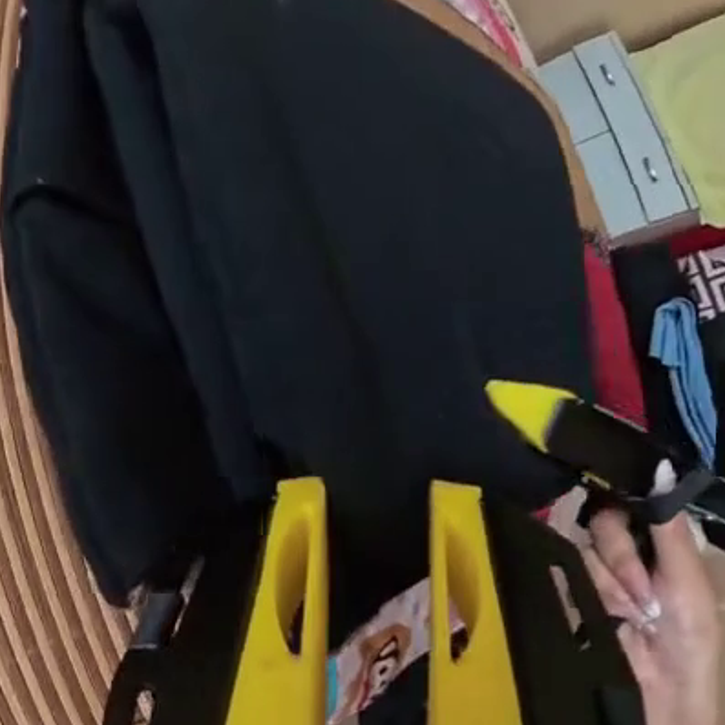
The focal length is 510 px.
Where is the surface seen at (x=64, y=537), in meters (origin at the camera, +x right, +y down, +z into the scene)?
(-0.107, 0.056, 0.158)

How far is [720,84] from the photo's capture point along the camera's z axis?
1.647m

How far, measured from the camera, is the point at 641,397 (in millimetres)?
622

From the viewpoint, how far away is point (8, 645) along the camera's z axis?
127mm

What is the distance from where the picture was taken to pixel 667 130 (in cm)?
179.4

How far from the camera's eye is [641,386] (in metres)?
0.622

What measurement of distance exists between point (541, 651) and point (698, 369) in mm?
629

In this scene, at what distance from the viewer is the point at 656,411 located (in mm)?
609

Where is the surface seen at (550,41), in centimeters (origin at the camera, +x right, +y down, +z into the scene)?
(70.8, -132.4, 183.8)

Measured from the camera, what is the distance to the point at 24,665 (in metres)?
0.128

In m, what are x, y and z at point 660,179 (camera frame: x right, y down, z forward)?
(1.090, -0.744, 1.748)

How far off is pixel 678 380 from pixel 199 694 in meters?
0.656

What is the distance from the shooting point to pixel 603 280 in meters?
0.648

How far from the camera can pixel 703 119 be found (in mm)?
1710

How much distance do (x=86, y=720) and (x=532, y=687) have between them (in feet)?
0.519
